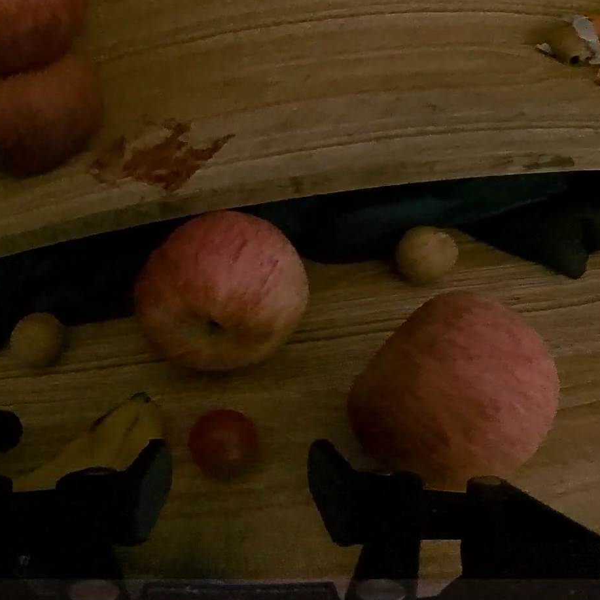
Q: Could you tell me whether the red apple at x=224, y=292 would fit into a gap 4 cm wide?
A: nope
Q: How far does the camera sit from the red apple at x=224, y=292? A rough figure will do.
A: 17 cm
